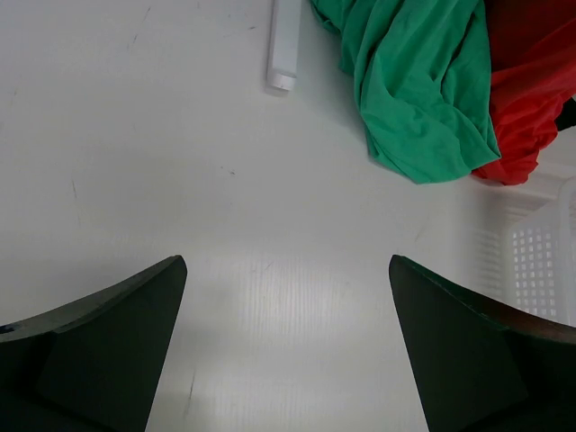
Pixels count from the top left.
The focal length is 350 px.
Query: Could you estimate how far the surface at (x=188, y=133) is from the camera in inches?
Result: about 14.8 inches
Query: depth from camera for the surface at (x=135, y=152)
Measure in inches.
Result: about 14.1 inches
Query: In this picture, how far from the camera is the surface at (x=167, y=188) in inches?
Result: about 14.2 inches
